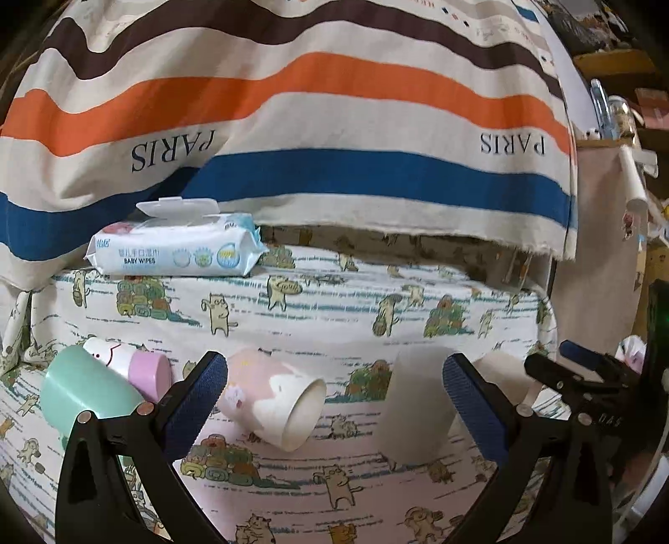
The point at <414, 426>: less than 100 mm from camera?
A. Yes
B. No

B. No

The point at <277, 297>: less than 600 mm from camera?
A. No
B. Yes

B. Yes

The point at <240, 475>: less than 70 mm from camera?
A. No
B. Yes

A. No

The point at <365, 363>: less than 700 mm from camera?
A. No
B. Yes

B. Yes

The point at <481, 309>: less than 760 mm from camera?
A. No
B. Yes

B. Yes

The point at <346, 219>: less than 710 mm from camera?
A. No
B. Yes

B. Yes

